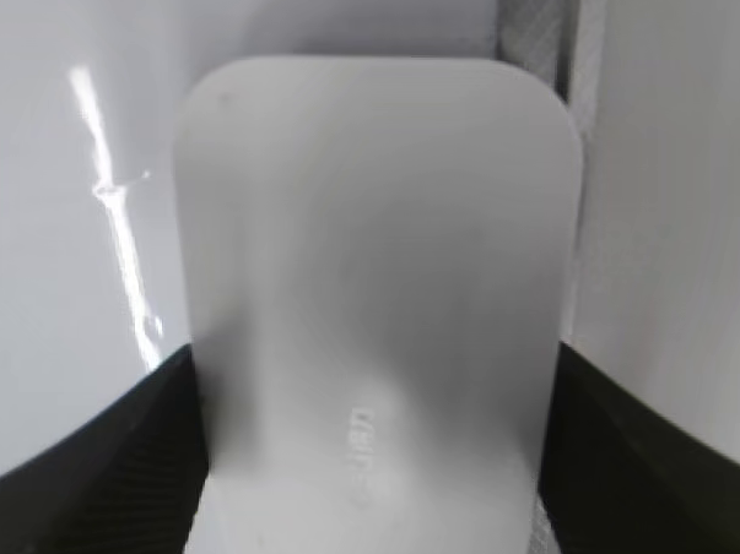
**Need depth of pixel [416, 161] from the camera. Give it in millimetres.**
Around 91 millimetres.

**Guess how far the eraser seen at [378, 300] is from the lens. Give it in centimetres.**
About 10.1 centimetres.

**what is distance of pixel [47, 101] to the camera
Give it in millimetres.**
It's about 135 millimetres away.

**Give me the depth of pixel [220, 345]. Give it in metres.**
I'd say 0.104 metres.

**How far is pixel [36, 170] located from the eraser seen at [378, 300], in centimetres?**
9.6 centimetres

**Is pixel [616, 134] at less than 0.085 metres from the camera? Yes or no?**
no

